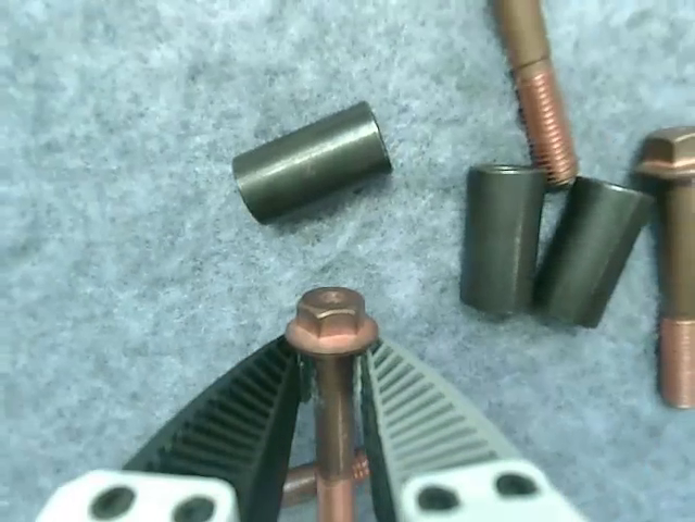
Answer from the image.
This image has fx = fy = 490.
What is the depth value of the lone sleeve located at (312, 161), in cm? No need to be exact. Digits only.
11

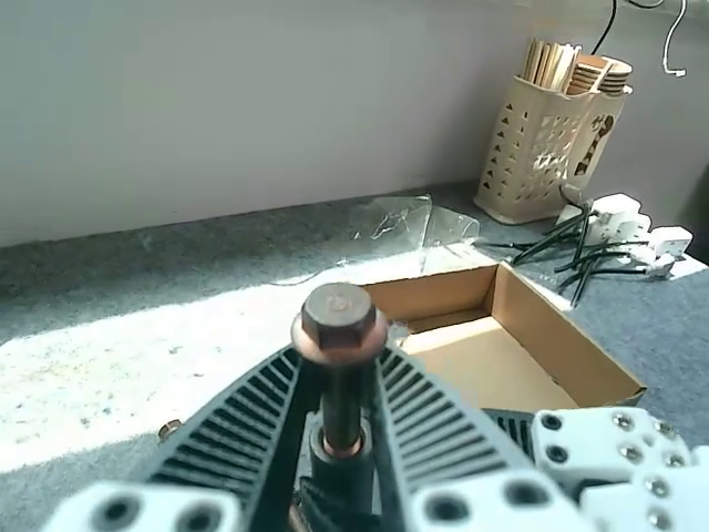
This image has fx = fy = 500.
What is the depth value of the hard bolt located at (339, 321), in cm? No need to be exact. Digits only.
10

